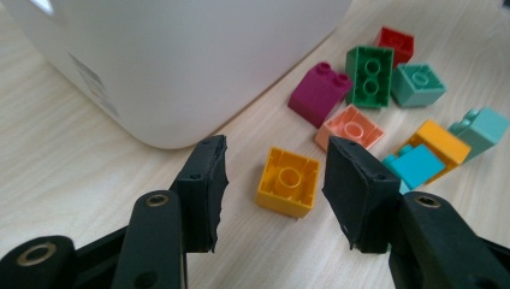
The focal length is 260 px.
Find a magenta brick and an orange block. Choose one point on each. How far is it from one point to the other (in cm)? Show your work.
Magenta brick: pixel (321, 90), depth ≈ 19.0 cm
Orange block: pixel (285, 192), depth ≈ 14.9 cm
Gap across the image ≈ 7.3 cm
Depth gap = 19.0 − 14.9 = 4.1 cm
Total distance = √(gap across the image² + depth gap²) = √(7.3² + 4.1²) = 8.4 cm
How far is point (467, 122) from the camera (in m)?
0.188
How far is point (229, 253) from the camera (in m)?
0.146
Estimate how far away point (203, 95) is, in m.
0.141
